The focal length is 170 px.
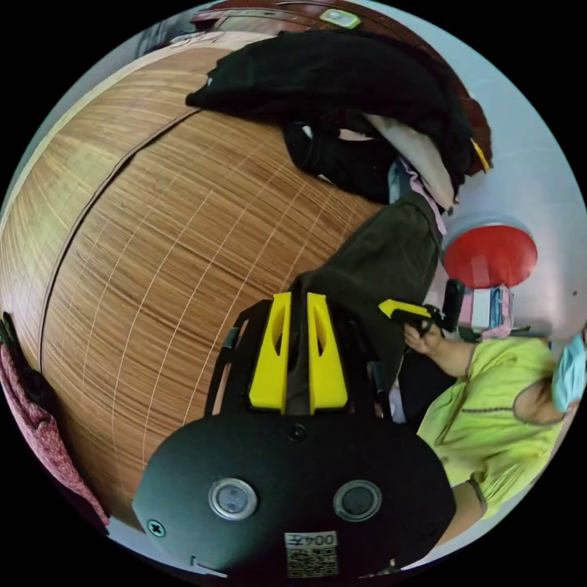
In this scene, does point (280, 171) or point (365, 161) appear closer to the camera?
point (280, 171)

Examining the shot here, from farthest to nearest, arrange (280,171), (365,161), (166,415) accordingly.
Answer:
(365,161) > (280,171) > (166,415)

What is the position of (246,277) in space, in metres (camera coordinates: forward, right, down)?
(0.225, -0.065, -0.029)

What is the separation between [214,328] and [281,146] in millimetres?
339

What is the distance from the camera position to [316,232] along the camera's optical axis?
0.27m

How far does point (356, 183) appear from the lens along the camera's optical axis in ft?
1.01

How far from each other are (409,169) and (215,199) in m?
0.51

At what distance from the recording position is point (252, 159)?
229 mm

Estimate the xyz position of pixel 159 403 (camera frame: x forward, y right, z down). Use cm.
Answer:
(16.6, -18.7, 14.5)

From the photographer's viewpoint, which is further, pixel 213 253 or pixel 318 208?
pixel 318 208

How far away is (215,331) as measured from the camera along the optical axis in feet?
0.68

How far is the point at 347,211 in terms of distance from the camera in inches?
12.03

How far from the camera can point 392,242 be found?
29.9 centimetres

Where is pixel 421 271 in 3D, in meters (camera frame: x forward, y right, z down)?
(0.350, 0.308, -0.067)

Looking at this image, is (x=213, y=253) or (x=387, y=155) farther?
(x=387, y=155)

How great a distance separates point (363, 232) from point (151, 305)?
35.1cm

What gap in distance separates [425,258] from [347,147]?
0.33 m

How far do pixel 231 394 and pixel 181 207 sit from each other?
9.70 inches

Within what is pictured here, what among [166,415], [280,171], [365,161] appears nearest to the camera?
[166,415]

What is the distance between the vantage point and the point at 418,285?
347 millimetres

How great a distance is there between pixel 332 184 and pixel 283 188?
0.366 ft

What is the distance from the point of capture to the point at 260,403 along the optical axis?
5.9 centimetres

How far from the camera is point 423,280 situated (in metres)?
0.35
